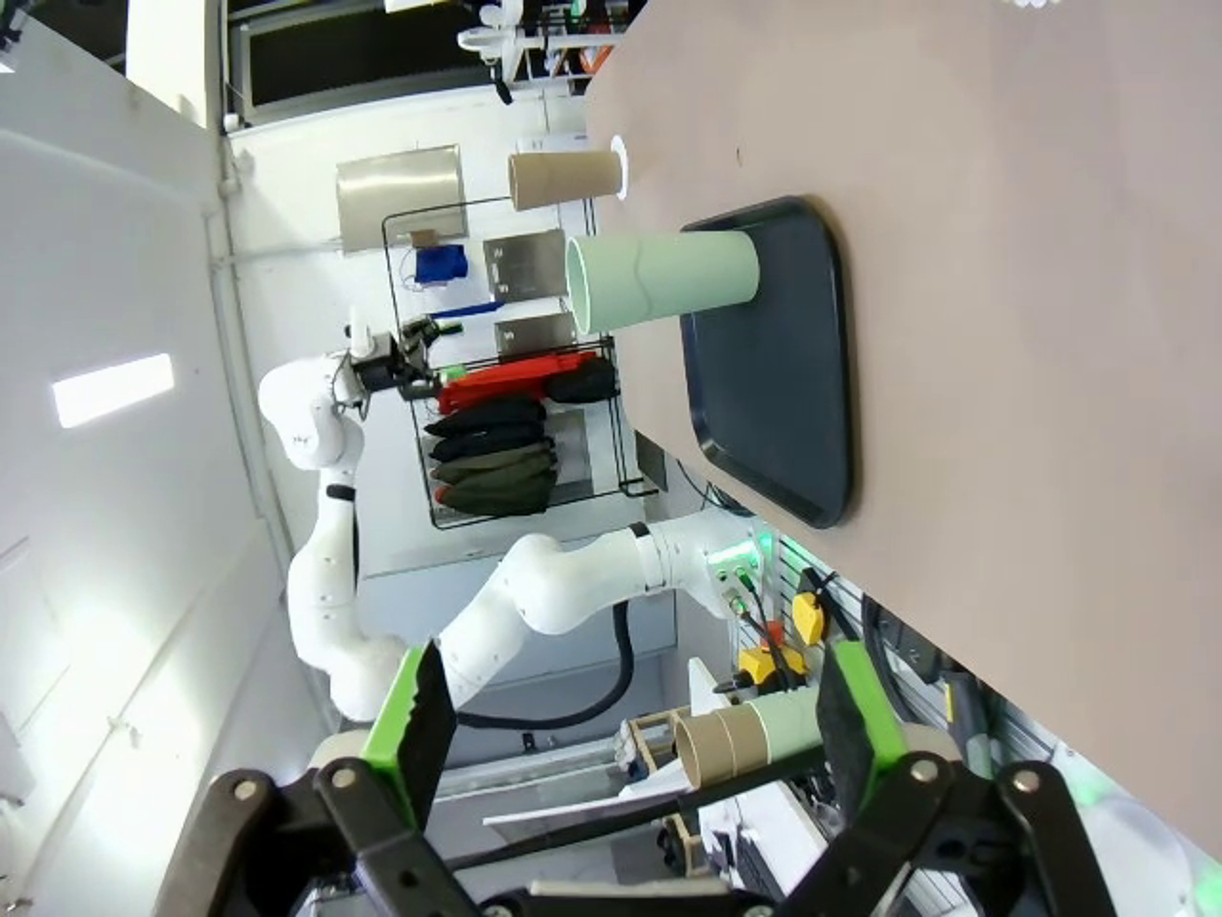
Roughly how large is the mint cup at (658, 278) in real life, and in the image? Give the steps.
Actual size ≈ 17.1 cm
Edges: (569, 286), (759, 269)
Size in pixels = sqrt((759 - 569)^2 + (286 - 269)^2) = 191 px
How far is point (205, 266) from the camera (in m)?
3.332
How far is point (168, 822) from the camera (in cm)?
200.9
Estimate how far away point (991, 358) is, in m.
0.328
